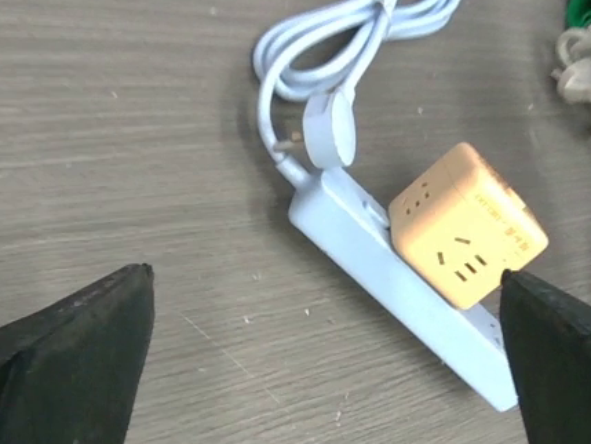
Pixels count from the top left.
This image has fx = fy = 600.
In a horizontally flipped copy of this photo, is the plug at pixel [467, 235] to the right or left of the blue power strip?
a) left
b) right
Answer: a
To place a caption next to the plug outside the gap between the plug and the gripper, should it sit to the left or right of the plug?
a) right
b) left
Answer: a
